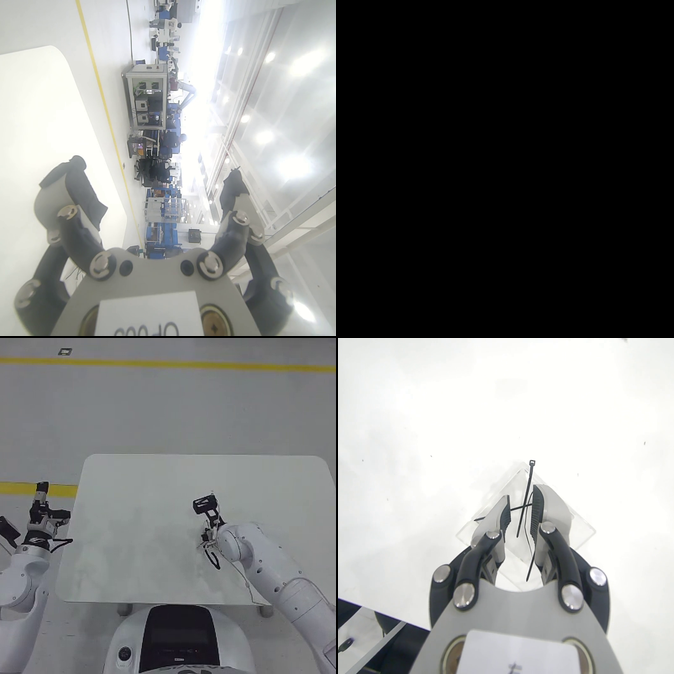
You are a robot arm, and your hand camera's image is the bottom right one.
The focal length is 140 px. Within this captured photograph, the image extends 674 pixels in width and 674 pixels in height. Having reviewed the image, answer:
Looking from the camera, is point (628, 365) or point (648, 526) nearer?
point (628, 365)

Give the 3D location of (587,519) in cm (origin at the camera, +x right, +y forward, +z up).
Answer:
(9.8, 16.1, -1.6)

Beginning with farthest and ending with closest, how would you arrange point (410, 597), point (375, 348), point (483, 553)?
point (410, 597)
point (375, 348)
point (483, 553)

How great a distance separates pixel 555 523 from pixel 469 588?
62mm

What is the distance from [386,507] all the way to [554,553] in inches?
7.88

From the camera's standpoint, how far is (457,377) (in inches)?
5.55

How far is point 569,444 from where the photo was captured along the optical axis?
5.64 inches

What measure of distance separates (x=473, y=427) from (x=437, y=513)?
0.11 metres

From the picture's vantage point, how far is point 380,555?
0.20 metres

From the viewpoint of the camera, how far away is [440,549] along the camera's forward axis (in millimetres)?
190

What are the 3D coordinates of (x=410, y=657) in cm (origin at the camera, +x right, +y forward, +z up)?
(-31.4, 54.6, -50.2)

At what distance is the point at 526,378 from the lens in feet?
0.44

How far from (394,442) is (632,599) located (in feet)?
1.13

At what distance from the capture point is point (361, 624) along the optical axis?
1.22 metres

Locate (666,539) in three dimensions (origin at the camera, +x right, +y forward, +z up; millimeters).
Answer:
(194, 156, -40)

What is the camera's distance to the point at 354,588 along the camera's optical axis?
0.22 m

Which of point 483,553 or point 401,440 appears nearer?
point 483,553

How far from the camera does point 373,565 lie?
206mm

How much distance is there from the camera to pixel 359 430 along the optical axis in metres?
0.17

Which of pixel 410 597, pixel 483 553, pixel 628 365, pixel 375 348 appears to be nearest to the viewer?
pixel 483 553

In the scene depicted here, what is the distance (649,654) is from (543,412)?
35.9cm

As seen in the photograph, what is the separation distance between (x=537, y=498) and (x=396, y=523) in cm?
17.6

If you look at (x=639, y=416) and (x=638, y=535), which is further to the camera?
(x=638, y=535)
